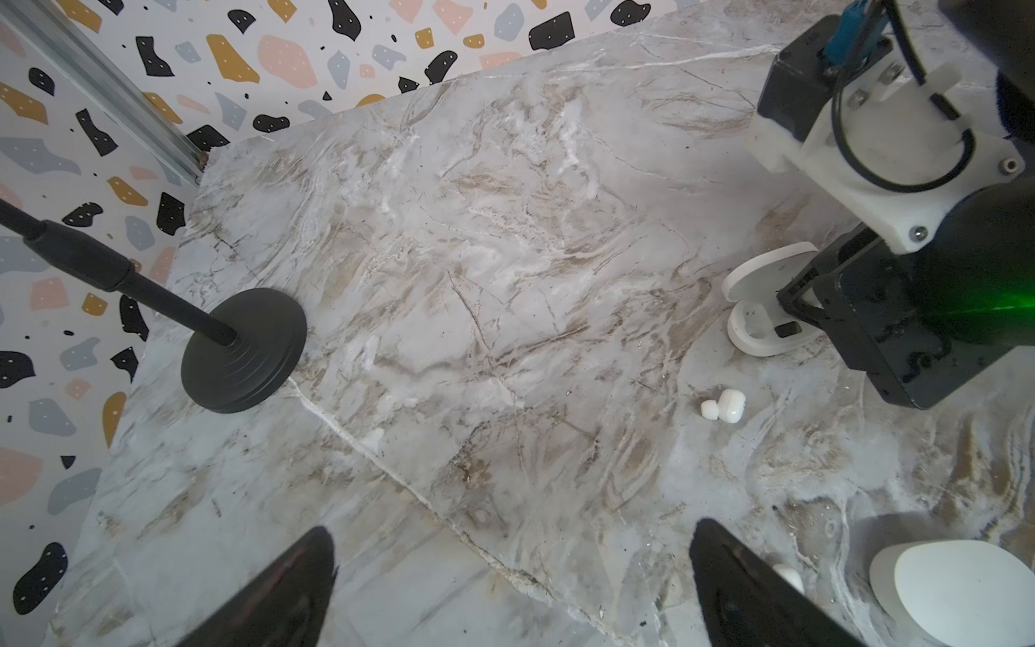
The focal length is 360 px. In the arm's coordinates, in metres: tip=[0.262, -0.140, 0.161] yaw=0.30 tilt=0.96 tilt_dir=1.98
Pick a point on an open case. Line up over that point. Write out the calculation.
Open case: pixel (751, 333)
Where the gripper would land: (546, 547)
Error right in the picture ≈ 0.146 m
Error up in the picture ≈ 0.117 m
Picture right, in the arm's axes = (cos(yaw), sin(yaw)) = (cos(0.30), sin(0.30)) = (0.955, 0.296)
Picture up, in the arm's axes = (-sin(yaw), cos(yaw)) = (-0.296, 0.955)
Move = error right × picture right + error up × picture up = 0.146 × (0.955, 0.296) + 0.117 × (-0.296, 0.955) = (0.105, 0.155) m
Goal = tip + move = (0.262, -0.140) + (0.105, 0.155) = (0.367, 0.015) m
Length of the move = √(0.105² + 0.155²) = 0.187 m
Already lined up (within 0.02 m)? 0.187 ≥ 0.02, so no
